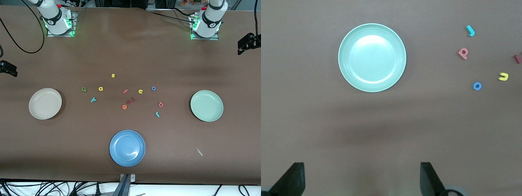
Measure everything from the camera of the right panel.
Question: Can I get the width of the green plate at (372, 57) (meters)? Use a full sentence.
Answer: Width-wise, the green plate at (372, 57) comes in at 0.198 meters.

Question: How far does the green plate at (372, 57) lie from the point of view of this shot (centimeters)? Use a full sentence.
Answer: The green plate at (372, 57) appears at a camera distance of 58.3 centimeters.

